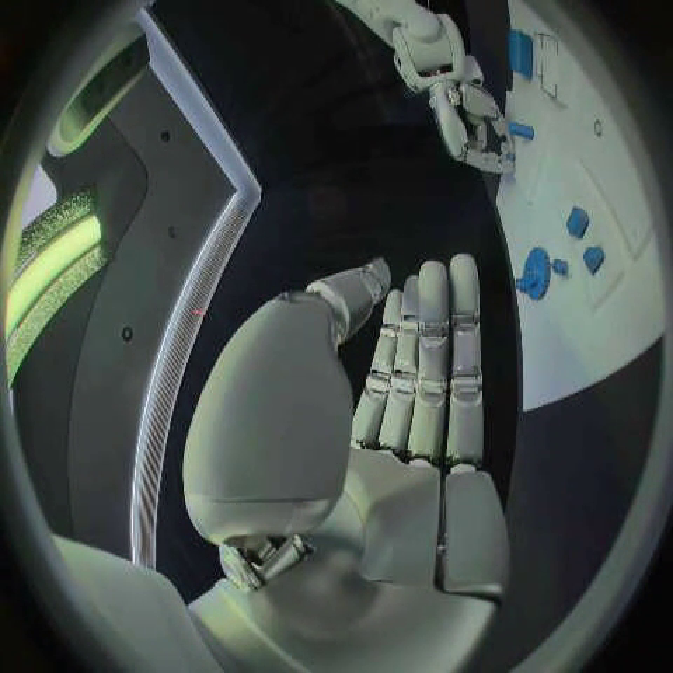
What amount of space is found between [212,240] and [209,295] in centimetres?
37.8

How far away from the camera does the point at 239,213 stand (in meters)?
1.450

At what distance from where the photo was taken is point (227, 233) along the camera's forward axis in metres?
1.381

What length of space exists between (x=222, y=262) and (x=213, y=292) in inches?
8.30

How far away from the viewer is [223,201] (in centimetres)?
136.9

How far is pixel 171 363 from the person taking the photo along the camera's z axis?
3.501 feet

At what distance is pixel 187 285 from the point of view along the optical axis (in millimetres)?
1163

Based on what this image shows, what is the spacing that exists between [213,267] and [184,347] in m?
0.553

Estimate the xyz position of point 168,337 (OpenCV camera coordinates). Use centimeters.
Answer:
(-123.2, 0.3, 106.3)

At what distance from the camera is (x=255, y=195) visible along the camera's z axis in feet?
5.123

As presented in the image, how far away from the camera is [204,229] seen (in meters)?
1.258

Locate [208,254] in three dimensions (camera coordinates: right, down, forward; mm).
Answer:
(-1045, -531, 1272)

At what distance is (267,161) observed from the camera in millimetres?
1347

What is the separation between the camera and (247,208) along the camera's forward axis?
1.503m

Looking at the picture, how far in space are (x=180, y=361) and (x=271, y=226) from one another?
1.036 meters

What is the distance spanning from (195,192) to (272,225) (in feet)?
2.739

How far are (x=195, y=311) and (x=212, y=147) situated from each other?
127.3 cm

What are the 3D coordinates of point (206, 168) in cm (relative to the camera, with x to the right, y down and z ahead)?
(-118.6, -121.6, 121.9)
